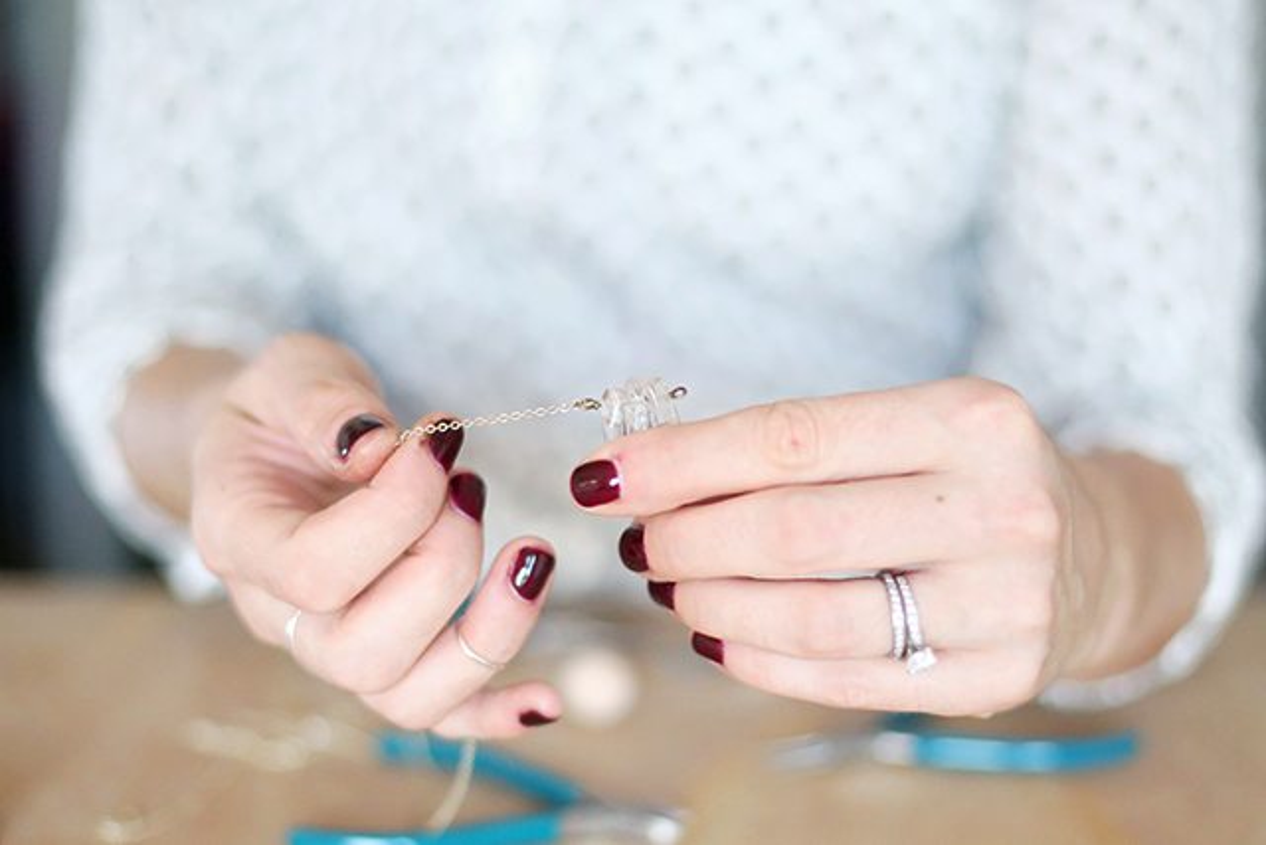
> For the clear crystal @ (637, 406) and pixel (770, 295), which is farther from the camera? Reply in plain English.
In terms of distance to the camera, between the clear crystal @ (637, 406) and pixel (770, 295) the larger belongs to pixel (770, 295).
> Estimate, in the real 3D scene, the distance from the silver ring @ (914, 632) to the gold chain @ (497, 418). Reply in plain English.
Taking depth into account, the silver ring @ (914, 632) and the gold chain @ (497, 418) are 0.113 m apart.
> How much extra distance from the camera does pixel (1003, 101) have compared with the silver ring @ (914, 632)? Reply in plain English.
The camera's distance to pixel (1003, 101) is greater than its distance to the silver ring @ (914, 632) by 0.159 m.
